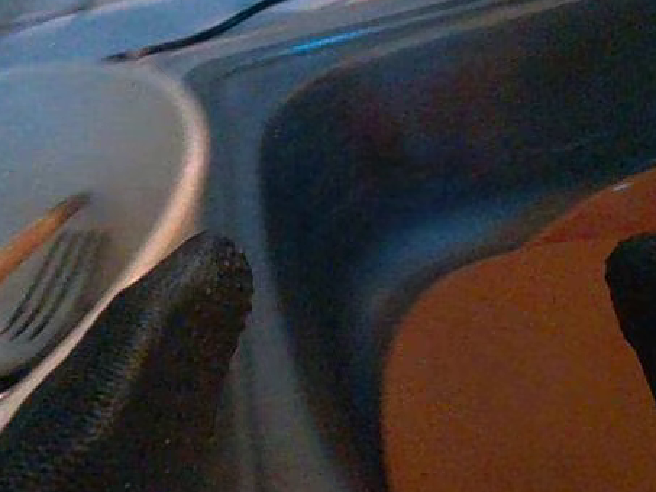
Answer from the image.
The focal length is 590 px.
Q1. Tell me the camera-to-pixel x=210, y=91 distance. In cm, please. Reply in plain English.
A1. Maybe 34.7 cm.

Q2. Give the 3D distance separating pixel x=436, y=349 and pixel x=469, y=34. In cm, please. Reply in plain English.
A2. 19.8 cm

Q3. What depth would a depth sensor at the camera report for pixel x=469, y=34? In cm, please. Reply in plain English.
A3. Roughly 36.0 cm.

